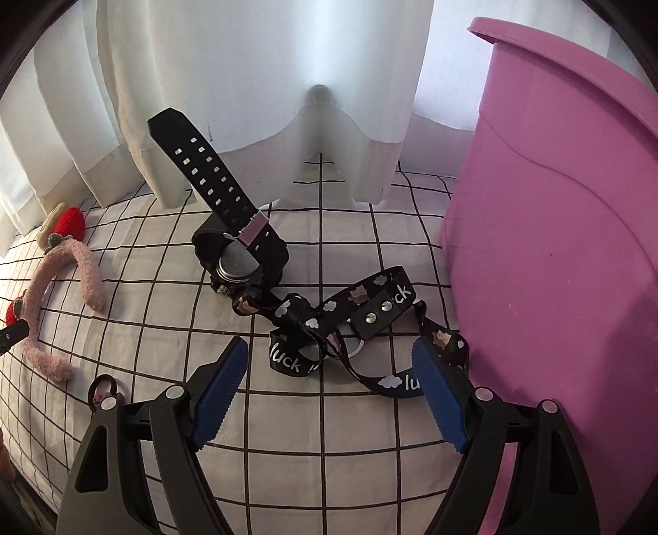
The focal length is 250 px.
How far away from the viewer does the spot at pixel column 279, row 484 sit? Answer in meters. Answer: Approx. 0.114 m
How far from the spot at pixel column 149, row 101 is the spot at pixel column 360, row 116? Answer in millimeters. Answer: Approx. 181 mm
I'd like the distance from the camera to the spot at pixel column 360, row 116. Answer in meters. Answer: Approx. 0.171 m
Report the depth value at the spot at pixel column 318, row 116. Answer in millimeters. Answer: Approx. 223 mm
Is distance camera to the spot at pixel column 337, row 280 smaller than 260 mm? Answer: Yes
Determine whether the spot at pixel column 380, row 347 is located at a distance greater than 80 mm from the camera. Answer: Yes
